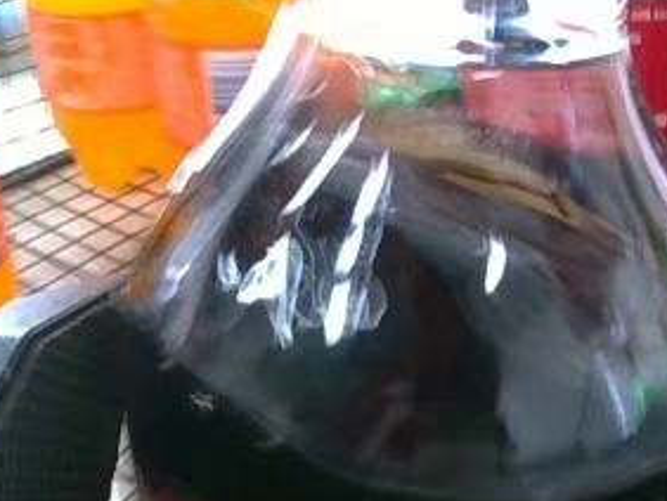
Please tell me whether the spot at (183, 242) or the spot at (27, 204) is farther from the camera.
The spot at (27, 204)
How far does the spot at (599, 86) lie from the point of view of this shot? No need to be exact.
3 inches
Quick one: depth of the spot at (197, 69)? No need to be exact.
11 inches
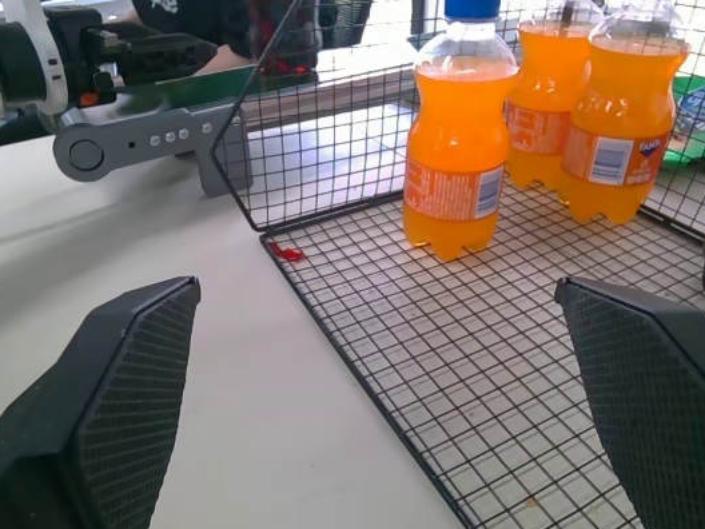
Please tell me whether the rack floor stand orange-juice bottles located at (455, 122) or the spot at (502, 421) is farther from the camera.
The rack floor stand orange-juice bottles located at (455, 122)
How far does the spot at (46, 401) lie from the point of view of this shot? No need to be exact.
2 inches
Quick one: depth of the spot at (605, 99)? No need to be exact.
13 inches
